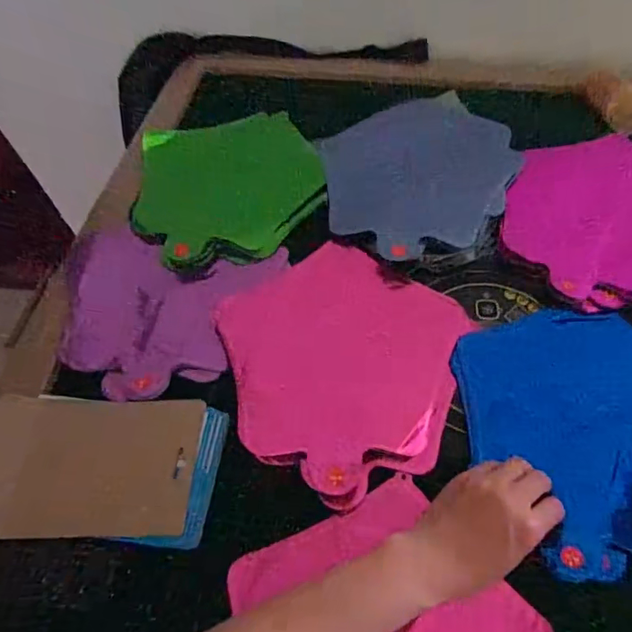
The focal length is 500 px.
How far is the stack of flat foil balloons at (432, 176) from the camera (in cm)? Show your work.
Endpoints: (319, 156), (522, 156)
Physical size: about 24.6 cm
Apparent size = 522 - 319 = 203 px
Depth = focal length * physical size / apparent size = 500 * 24.6 / 203 = 60.6 cm
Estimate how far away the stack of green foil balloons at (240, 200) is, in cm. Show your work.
Endpoints: (136, 195), (325, 195)
Physical size: about 22.9 cm
Apparent size = 325 - 136 = 189 px
Depth = focal length * physical size / apparent size = 500 * 22.9 / 189 = 60.6 cm
